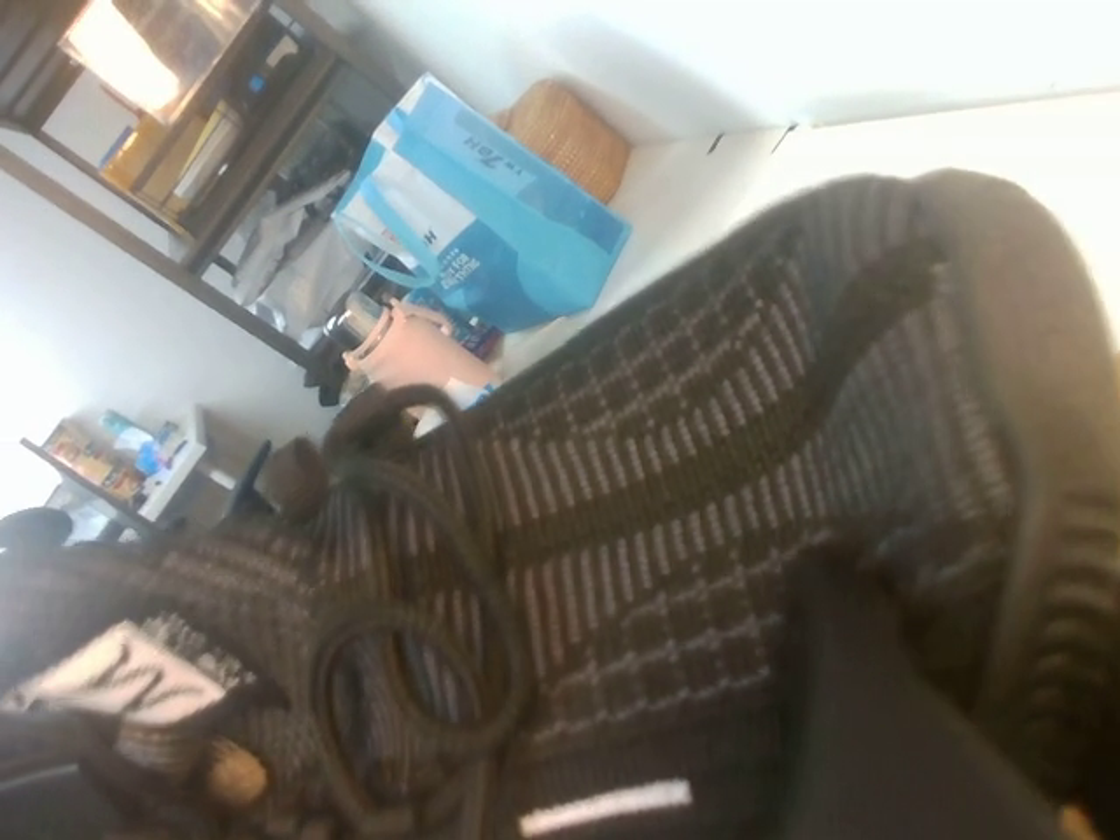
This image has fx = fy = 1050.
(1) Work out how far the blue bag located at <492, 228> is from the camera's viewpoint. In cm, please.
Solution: 108.5 cm.
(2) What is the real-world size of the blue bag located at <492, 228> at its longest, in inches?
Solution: around 11.2 in
